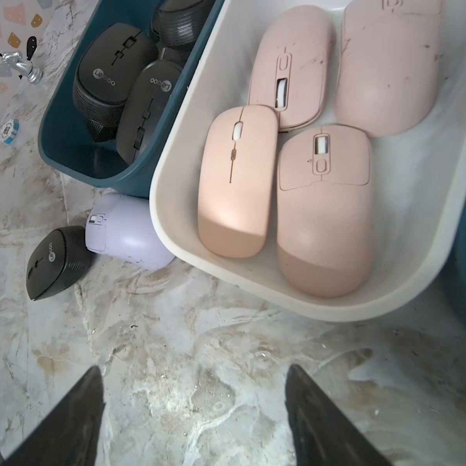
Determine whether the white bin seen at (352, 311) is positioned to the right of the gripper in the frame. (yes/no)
Yes.

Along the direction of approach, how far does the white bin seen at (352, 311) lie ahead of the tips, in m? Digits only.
0.025

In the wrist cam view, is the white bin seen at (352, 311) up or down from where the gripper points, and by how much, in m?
0.008 up

